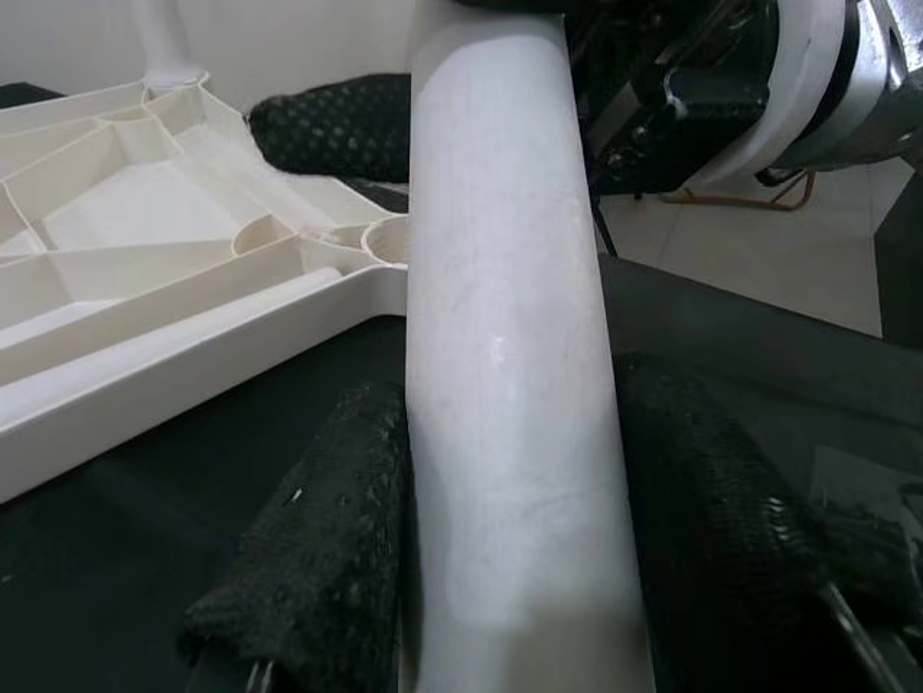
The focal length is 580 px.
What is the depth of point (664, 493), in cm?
7.2
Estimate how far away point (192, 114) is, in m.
0.45
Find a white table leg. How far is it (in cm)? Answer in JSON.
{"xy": [505, 376], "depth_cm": 8.1}
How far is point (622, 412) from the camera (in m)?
0.09
